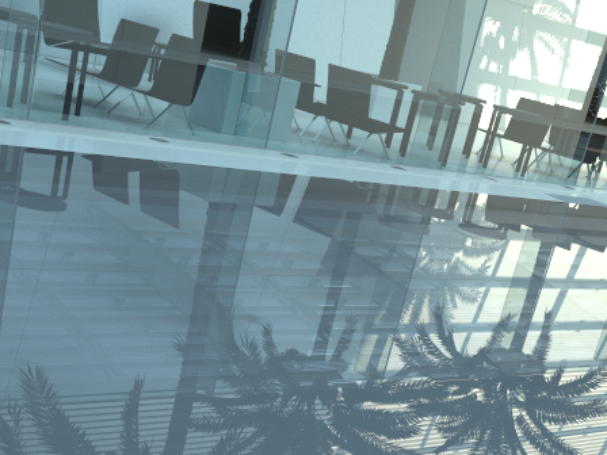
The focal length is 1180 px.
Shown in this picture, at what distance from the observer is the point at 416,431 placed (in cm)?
485

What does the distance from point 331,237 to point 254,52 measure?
3.96 meters

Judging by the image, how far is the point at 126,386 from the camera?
180 inches

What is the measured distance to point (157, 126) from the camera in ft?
38.6

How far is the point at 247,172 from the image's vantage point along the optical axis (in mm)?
11126

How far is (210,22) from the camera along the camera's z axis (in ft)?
39.0

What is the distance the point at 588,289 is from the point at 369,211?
2.13 m

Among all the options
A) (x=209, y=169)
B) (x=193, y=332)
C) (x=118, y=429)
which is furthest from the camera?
(x=209, y=169)

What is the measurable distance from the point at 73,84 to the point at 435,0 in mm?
4634

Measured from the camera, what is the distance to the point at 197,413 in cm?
444

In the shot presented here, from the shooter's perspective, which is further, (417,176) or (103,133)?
(417,176)

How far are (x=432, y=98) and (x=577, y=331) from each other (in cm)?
702

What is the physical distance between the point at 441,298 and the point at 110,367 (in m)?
3.30

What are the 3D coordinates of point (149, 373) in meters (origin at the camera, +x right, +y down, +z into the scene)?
(-0.62, 0.58, 4.80)

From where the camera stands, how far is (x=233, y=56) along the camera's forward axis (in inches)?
479

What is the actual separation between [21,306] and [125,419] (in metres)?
1.30

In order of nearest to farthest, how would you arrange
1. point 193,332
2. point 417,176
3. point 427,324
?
point 193,332
point 427,324
point 417,176

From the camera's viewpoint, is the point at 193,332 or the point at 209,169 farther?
the point at 209,169

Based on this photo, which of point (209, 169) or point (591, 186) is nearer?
point (209, 169)

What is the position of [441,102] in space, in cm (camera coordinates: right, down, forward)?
(157, -138, 1441)

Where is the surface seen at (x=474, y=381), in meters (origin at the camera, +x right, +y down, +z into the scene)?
(0.84, 0.74, 5.84)

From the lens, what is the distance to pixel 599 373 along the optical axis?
6.61 metres

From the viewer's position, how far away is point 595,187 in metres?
17.1
